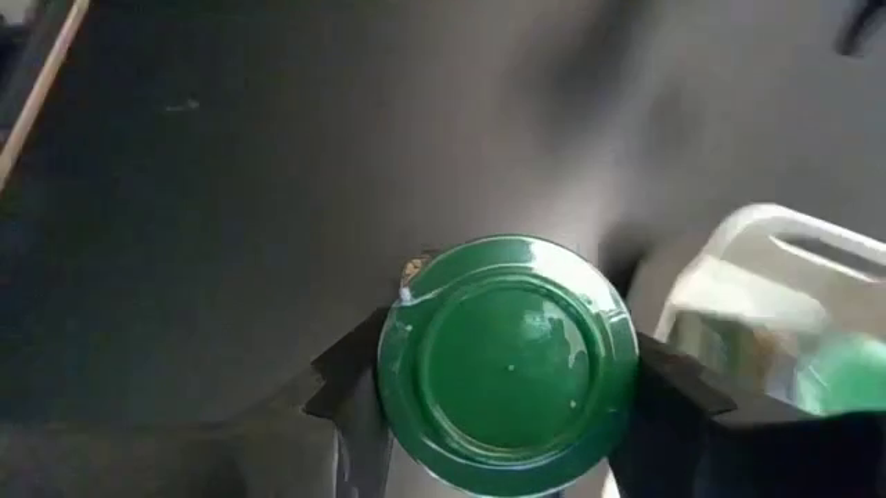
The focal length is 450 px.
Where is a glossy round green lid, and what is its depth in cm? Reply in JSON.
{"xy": [508, 346], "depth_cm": 7.7}
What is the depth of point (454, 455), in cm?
7.7
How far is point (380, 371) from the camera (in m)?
0.08
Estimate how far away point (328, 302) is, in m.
0.26
